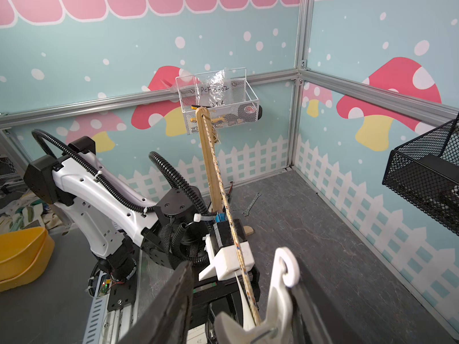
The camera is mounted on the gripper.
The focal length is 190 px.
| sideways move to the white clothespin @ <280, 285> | Right: 1.6 centimetres |
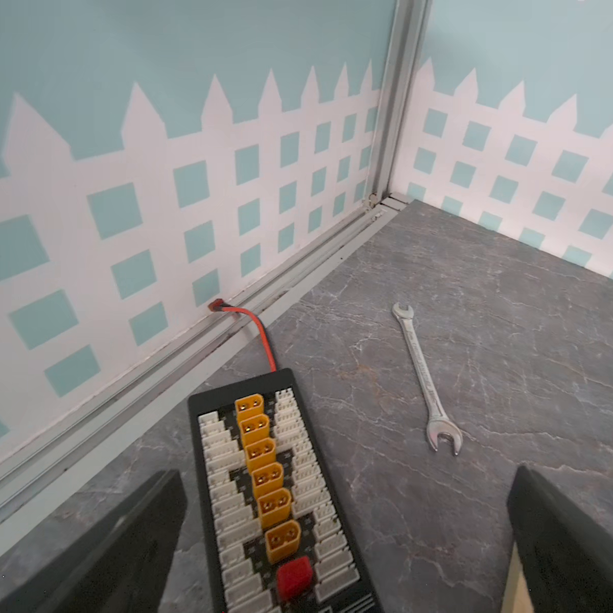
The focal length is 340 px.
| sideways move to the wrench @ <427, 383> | Right: 6.3 centimetres |
